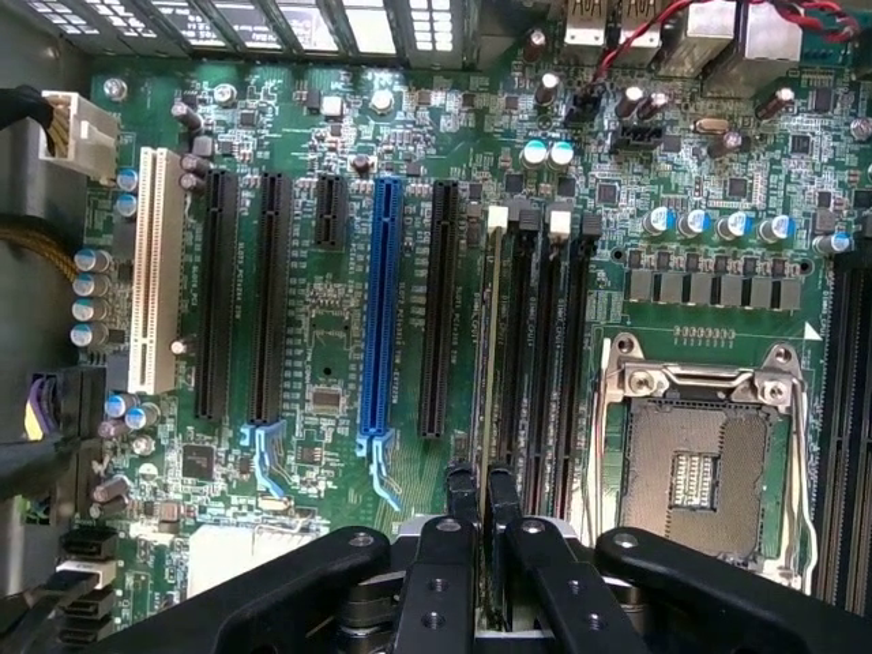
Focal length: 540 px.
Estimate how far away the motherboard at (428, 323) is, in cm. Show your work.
Real size ≈ 27.1 cm
Opposite edges: (77, 341), (831, 303)
Size in the image = √((831 − 77)² + (341 − 303)²) = 755 px
Distance = focal length × real size ÷ size in the image = 540 × 27.1 ÷ 755 = 19.4 cm
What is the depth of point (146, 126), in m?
0.20
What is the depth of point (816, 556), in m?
0.19
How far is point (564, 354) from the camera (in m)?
0.19
